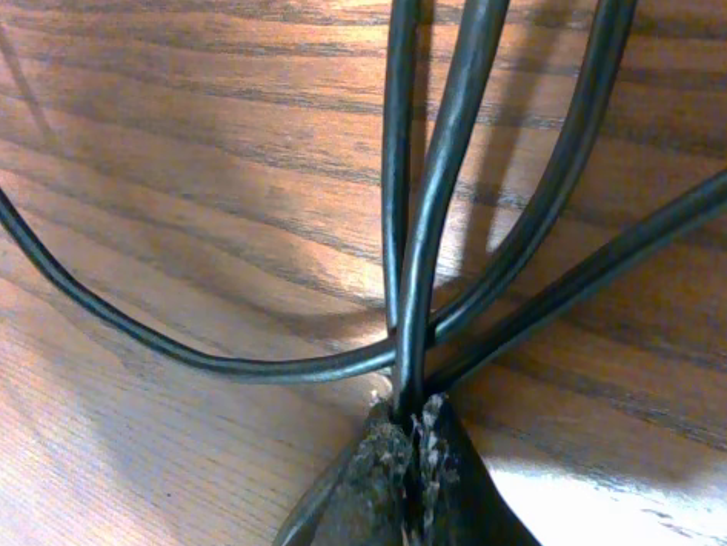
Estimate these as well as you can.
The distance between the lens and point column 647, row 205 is 67 mm.
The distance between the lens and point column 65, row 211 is 144 mm.
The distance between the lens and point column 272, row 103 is 97 mm.
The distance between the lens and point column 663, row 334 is 70 mm.
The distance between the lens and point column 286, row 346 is 113 mm.
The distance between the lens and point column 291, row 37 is 91 mm.
